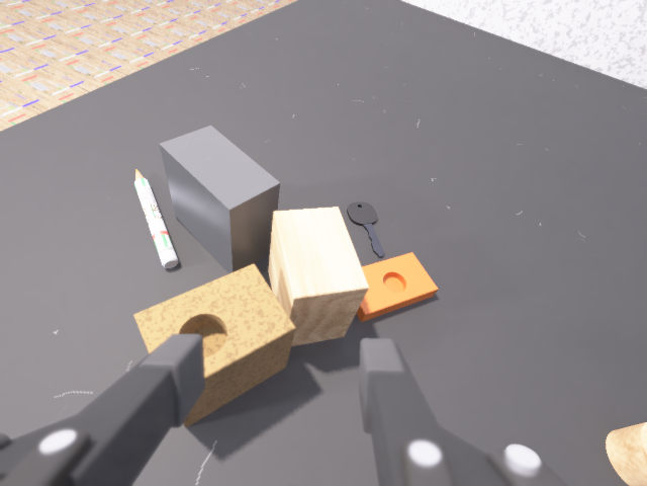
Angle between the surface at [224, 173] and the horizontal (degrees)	0
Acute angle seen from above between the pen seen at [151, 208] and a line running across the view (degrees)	60
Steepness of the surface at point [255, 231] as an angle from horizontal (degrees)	90
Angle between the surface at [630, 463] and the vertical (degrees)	0
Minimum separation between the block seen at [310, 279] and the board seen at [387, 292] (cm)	1.0
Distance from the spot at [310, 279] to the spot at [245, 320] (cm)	3.7
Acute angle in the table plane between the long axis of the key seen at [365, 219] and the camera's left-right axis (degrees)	75
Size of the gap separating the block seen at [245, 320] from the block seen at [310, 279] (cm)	0.5
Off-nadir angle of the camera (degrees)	40
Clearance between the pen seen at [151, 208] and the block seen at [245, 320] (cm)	5.4
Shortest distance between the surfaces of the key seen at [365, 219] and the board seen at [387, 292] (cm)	0.8
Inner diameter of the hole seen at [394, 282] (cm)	1.7
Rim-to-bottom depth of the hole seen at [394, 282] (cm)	0.6
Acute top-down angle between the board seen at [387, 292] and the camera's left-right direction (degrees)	24
